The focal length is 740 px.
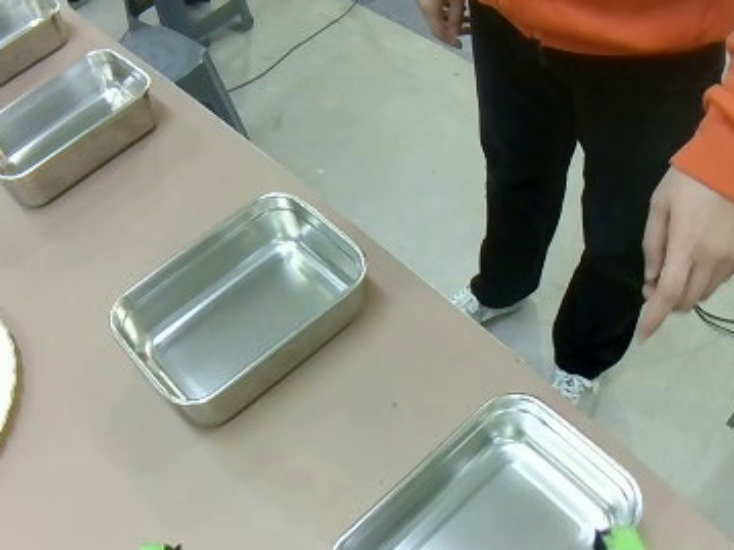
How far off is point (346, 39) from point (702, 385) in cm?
151.4

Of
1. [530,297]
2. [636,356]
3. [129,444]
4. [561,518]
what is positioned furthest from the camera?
[530,297]

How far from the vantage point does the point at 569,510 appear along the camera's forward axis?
47.2 cm

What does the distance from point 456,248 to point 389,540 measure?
52.46 inches

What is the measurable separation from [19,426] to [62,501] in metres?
0.085

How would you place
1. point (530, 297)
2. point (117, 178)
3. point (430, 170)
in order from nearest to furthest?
point (117, 178) → point (530, 297) → point (430, 170)

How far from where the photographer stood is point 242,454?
1.714 ft

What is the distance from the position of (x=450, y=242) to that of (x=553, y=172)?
0.566 metres

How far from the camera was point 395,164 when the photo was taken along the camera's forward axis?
6.364 ft

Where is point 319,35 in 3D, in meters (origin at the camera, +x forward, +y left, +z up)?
(2.332, 0.150, 0.785)

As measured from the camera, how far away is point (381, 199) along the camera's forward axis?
1878 mm

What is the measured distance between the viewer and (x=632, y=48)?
725 mm

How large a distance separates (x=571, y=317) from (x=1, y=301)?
1.007 metres

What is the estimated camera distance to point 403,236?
5.902 ft

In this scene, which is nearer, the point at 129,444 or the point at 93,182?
the point at 129,444

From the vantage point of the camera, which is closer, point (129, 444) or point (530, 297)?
point (129, 444)

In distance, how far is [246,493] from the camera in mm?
504

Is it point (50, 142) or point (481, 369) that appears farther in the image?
point (50, 142)

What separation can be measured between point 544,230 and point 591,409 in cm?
37.9

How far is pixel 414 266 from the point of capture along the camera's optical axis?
5.704 ft

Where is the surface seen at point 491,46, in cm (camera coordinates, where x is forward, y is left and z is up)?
(99.6, -17.4, 32.3)

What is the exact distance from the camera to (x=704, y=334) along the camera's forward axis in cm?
151.9

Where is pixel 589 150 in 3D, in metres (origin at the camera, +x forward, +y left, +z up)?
(0.979, -0.305, 0.175)
